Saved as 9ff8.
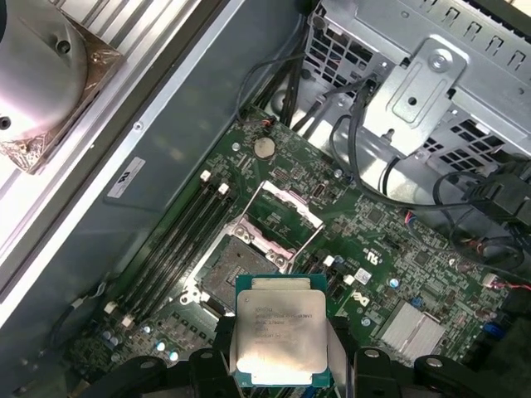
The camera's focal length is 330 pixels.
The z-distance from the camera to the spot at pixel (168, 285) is 31 centimeters.
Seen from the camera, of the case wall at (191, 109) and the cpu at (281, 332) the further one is the case wall.
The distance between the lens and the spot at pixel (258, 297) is 16 centimeters.
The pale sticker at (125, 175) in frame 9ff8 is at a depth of 20 centimeters.
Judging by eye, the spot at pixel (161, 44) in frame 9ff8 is 35 centimeters from the camera.
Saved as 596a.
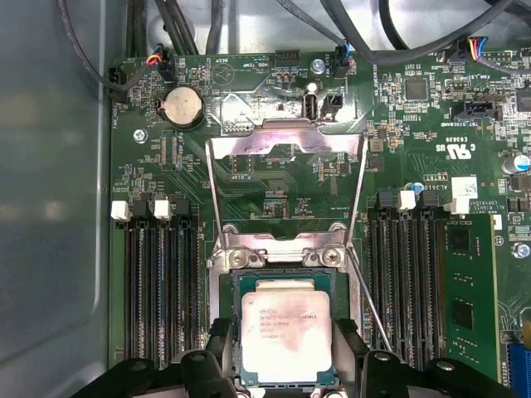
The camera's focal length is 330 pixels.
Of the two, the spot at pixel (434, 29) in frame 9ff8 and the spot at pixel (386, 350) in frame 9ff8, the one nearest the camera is the spot at pixel (434, 29) in frame 9ff8.
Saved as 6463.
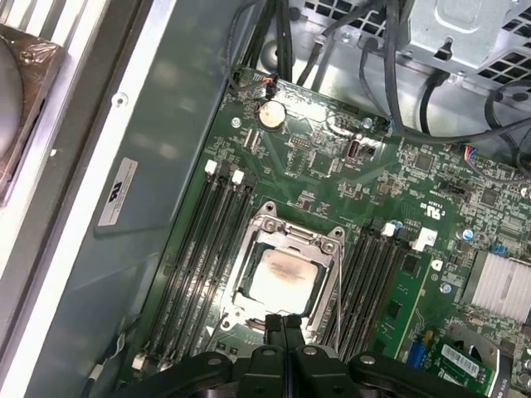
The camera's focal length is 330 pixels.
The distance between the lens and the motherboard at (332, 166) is 25 centimeters.
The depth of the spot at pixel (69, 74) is 27 centimeters.
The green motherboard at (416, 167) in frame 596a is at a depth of 17 centimeters.
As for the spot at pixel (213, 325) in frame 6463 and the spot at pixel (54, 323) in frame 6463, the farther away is the spot at pixel (213, 325) in frame 6463.
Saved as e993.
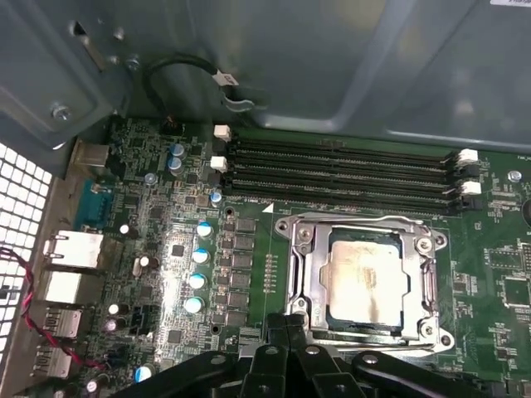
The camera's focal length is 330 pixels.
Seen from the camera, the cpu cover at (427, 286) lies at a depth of 18 centimeters.
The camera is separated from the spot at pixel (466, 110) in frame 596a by 16 centimeters.
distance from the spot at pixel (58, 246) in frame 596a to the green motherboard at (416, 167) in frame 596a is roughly 17 centimeters
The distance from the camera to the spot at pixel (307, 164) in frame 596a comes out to 17 centimeters.
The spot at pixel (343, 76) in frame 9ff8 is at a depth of 30 centimeters.
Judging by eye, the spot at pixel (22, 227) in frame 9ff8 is 34 centimeters from the camera.
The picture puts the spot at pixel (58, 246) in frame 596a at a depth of 13 centimeters.
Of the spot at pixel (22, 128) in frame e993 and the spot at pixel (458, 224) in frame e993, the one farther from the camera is the spot at pixel (458, 224) in frame e993.
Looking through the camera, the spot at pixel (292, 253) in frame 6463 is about 24 centimeters away.
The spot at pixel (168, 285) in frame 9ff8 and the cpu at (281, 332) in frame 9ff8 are 18 centimeters apart.
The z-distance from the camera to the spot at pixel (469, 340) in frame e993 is 18 centimeters.
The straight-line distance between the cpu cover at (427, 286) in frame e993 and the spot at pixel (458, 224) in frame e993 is 5 centimeters.
